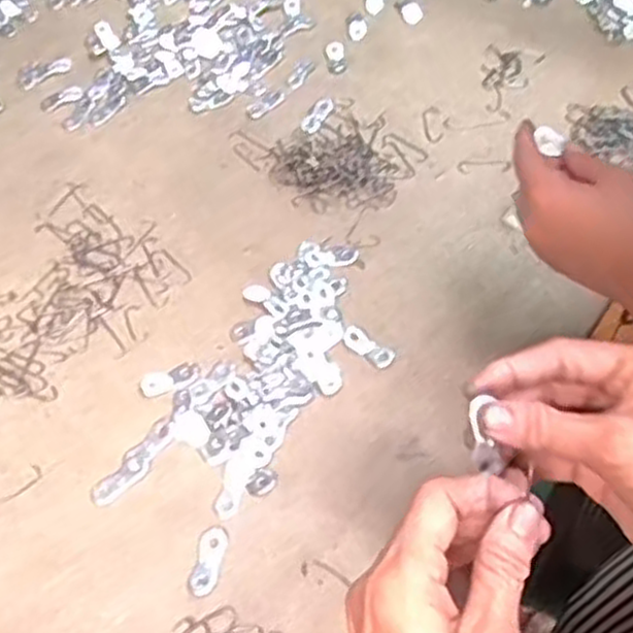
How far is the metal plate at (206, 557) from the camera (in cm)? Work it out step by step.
Edges: (218, 525), (198, 597)
Real size: about 4.2 cm
Size in the image = sqrt((218 - 198)^2 + (597 - 525)^2) = 75 px
Focal length: about 800 px
Depth = focal length * real size / size in the image = 800 * 4.2 / 75 = 44.8 cm
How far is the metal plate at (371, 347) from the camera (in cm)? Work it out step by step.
Edges: (344, 331), (391, 364)
Real size: about 3.9 cm
Size in the image = sqrt((391 - 344)^2 + (364 - 331)^2) = 57 px
Depth = focal length * real size / size in the image = 800 * 3.9 / 57 = 54.7 cm
